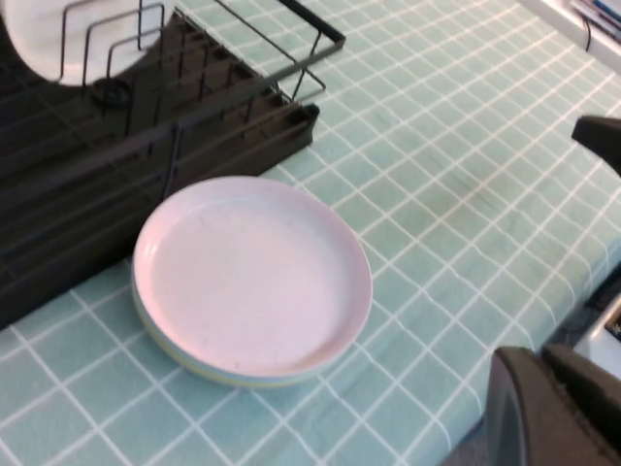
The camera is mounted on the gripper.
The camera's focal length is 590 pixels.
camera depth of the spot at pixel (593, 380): 0.10 meters.
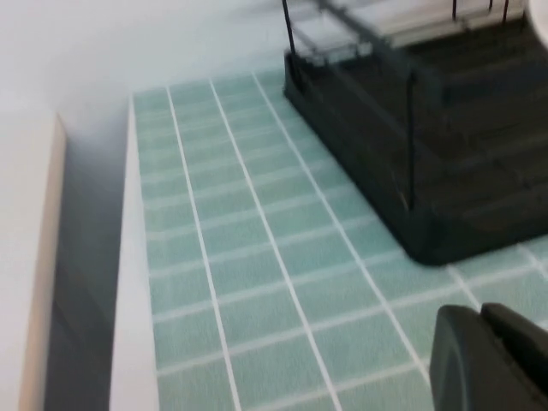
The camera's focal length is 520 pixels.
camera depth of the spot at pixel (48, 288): 0.43 meters.
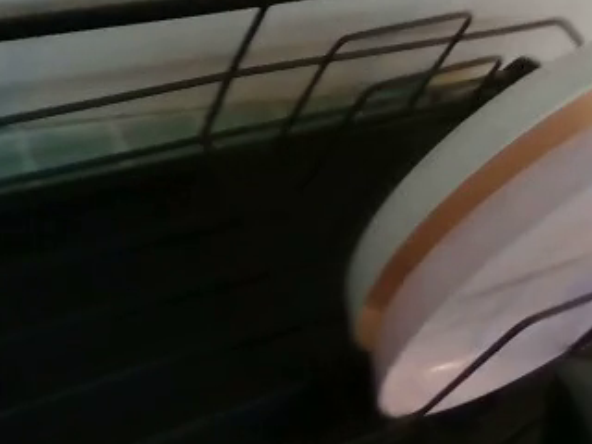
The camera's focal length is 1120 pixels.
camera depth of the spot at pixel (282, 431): 0.51 meters.
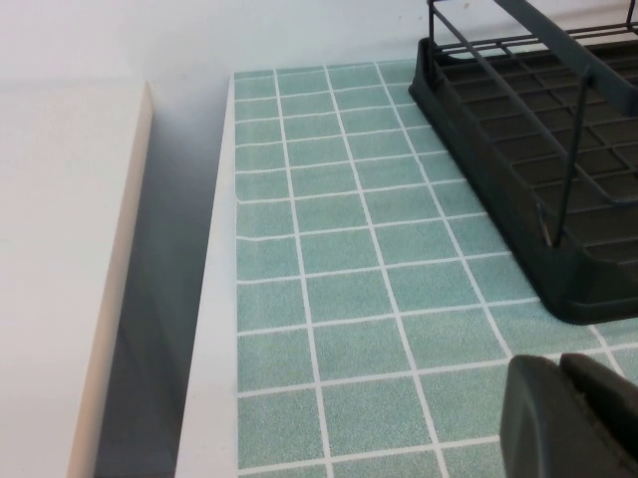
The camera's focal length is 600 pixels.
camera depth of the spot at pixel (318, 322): 0.36 meters.
